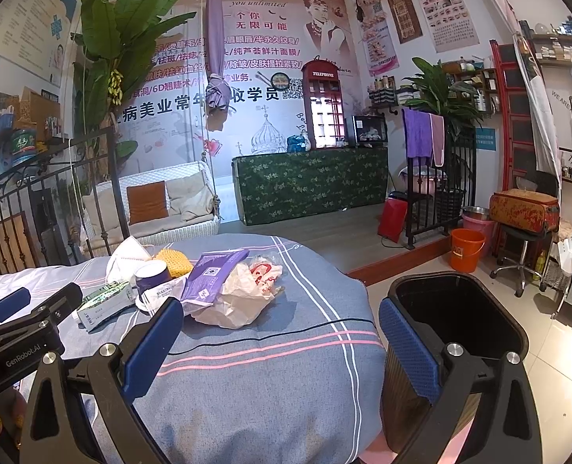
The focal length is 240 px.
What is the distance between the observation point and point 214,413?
172 millimetres

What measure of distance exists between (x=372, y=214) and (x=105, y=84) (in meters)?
2.992

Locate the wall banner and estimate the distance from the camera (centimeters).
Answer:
[265, 36], 238.6 centimeters

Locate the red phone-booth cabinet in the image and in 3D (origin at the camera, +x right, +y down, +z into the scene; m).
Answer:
[325, 107], at (0.522, -1.621, 2.836)

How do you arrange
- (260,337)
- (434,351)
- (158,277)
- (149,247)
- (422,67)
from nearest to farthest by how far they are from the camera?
(434,351)
(260,337)
(158,277)
(149,247)
(422,67)

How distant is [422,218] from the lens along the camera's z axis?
1.707m

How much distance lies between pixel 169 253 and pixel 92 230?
1644mm

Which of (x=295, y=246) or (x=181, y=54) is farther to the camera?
(x=181, y=54)

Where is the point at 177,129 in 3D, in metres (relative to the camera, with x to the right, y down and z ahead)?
(-1.246, -1.186, 2.409)

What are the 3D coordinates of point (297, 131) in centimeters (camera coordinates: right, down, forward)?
(14.2, -127.3, 287.5)

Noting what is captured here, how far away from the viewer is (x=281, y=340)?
10.55 inches

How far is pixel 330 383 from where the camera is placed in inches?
8.29

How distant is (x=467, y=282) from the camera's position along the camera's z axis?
401mm

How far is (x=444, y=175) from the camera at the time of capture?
1.648 m

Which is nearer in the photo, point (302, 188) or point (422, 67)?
point (422, 67)

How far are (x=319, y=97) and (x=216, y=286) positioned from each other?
10.197 feet

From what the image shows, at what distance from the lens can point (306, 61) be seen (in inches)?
104.17

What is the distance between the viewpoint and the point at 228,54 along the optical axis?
2324mm

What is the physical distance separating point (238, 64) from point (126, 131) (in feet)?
5.133
